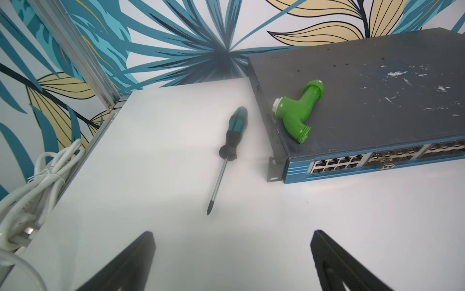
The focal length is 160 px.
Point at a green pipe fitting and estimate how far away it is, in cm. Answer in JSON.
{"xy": [291, 110], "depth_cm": 19.6}
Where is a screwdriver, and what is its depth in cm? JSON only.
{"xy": [238, 120], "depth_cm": 25.0}
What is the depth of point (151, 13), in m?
0.32
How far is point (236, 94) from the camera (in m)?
0.35
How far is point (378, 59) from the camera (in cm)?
30.0
